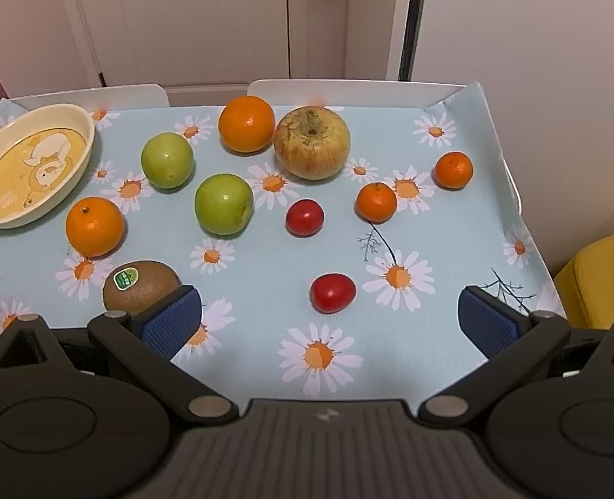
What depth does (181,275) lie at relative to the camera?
0.340 metres

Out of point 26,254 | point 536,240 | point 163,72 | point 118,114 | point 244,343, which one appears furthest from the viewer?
point 163,72

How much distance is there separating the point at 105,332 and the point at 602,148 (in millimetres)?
828

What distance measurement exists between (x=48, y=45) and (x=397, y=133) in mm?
1291

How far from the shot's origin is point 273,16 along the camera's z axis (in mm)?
1168

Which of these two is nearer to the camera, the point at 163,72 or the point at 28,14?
the point at 28,14

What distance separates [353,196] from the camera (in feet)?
1.279

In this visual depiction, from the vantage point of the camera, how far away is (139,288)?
29.2 centimetres

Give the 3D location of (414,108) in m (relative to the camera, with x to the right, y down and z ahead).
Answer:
(0.133, -0.172, 0.461)

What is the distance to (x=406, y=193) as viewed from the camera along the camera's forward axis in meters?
0.390

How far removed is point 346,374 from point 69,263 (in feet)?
0.900

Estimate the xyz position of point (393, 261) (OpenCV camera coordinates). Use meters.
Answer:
(0.075, 0.011, 0.347)

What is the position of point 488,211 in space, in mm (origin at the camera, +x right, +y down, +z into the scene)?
(180, -34, 371)

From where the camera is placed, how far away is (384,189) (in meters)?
0.354

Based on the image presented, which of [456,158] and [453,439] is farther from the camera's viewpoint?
[456,158]

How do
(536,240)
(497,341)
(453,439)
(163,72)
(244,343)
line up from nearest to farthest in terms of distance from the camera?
(453,439), (497,341), (244,343), (536,240), (163,72)

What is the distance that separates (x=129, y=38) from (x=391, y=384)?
4.758 feet

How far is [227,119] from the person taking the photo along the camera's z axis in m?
0.396

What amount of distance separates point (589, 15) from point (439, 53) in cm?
24.2

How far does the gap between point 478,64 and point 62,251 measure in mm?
565

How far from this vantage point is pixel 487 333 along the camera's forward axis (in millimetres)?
109

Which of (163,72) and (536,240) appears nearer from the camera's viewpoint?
(536,240)

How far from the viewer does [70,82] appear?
1229mm
